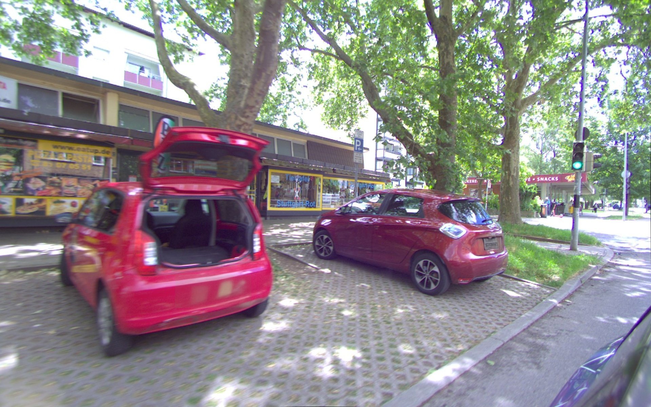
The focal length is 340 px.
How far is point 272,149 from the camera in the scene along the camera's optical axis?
50.1ft

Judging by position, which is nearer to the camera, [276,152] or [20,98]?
[20,98]

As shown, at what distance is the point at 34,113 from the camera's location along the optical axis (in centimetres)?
799

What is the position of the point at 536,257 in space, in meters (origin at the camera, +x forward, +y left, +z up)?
(6.96, -4.46, -1.15)

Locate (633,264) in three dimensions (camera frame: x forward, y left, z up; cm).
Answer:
(835, -775, -154)

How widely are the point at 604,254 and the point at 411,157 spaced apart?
6271 mm

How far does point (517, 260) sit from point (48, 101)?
40.7 ft

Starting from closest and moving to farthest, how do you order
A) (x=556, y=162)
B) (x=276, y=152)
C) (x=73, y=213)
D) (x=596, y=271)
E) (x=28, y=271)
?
1. (x=73, y=213)
2. (x=28, y=271)
3. (x=596, y=271)
4. (x=276, y=152)
5. (x=556, y=162)

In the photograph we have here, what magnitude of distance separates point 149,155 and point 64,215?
230cm

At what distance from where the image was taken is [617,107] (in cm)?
1837

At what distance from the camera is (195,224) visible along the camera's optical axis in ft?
13.7

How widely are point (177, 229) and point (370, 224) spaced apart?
3328 millimetres

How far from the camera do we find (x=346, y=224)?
660 cm

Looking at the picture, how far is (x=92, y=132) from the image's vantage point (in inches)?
351

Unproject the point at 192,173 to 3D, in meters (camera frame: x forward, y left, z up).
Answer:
(3.37, 1.29, 0.25)

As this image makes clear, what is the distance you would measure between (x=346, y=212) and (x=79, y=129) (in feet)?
24.4

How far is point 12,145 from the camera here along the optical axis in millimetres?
8093

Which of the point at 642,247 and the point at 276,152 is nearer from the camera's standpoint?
the point at 642,247

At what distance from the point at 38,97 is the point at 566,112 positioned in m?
26.7

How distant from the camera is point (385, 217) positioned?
583cm

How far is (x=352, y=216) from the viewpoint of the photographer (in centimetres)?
652

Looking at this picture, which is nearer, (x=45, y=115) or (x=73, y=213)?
(x=73, y=213)

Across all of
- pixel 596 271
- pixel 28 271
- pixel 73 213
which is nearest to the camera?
pixel 73 213
